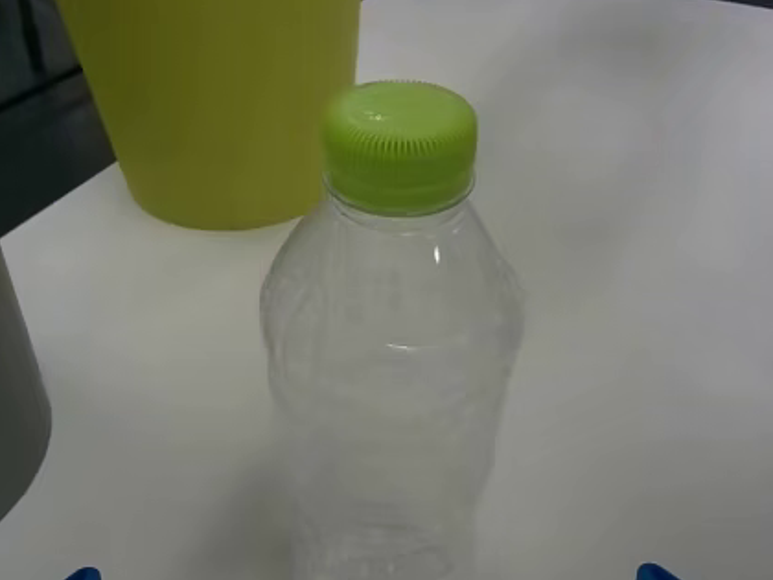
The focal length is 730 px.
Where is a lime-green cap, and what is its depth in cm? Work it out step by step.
Position in the image: (394, 150)
Edge pixels: (326, 149), (475, 149)
Size in pixels = 475 − 326 = 149 px
Real size ≈ 3.0 cm
Depth = focal length × real size ÷ size in pixels = 730 × 3.0 ÷ 149 = 14.7 cm
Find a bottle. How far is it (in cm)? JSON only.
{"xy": [391, 337], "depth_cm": 15.9}
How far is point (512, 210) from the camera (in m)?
0.486
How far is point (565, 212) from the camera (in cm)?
48.6
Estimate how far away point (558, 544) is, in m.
0.308
